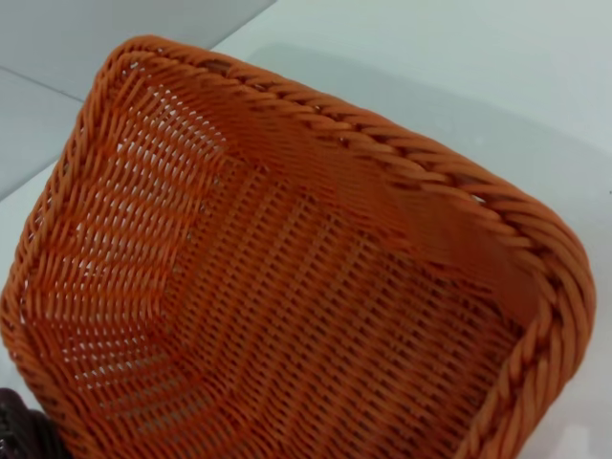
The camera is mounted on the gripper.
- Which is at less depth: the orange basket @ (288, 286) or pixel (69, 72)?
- The orange basket @ (288, 286)
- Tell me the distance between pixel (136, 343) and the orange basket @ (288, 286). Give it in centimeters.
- 10.5cm
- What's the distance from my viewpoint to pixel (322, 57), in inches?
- 13.7in
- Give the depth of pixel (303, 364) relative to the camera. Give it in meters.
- 0.298m
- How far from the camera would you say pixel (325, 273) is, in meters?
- 0.302m
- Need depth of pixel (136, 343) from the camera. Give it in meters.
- 0.348m
